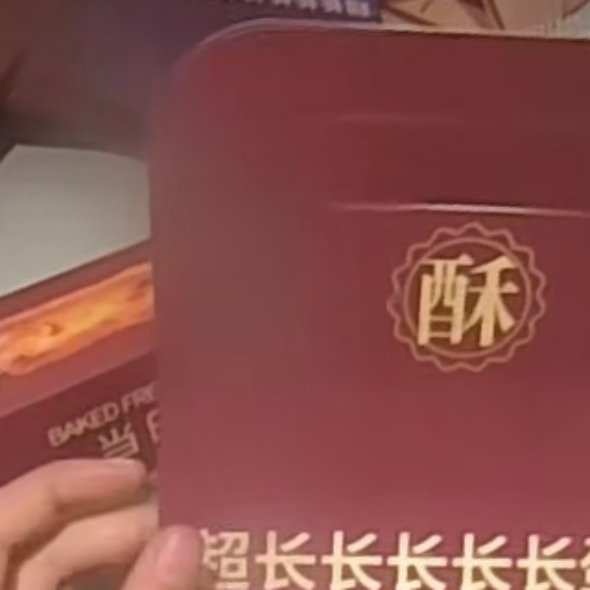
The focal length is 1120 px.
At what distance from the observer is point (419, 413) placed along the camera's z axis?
0.893ft

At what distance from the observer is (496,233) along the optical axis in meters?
0.255

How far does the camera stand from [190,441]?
0.274 metres

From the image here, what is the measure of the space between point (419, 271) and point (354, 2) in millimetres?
502

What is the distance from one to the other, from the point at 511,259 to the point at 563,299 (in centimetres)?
1.7

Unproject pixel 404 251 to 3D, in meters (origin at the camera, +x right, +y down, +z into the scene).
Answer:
(0.025, -0.010, 0.258)

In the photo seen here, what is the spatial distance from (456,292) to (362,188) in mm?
33

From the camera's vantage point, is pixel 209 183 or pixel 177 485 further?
pixel 177 485

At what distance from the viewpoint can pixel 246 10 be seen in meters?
0.695

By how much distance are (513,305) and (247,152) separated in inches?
2.81

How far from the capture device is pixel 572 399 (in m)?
0.270

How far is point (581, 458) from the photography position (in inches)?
10.73

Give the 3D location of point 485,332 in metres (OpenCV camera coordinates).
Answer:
(0.046, 0.009, 0.264)

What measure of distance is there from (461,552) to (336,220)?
0.297 feet

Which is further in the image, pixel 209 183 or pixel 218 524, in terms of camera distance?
pixel 218 524

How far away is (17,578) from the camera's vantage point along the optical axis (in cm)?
27.1

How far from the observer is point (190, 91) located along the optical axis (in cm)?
24.2

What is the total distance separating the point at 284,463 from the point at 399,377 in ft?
0.118

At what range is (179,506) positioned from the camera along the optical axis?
27.7 cm

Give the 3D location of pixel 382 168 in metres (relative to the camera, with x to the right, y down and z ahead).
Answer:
(0.020, -0.028, 0.250)
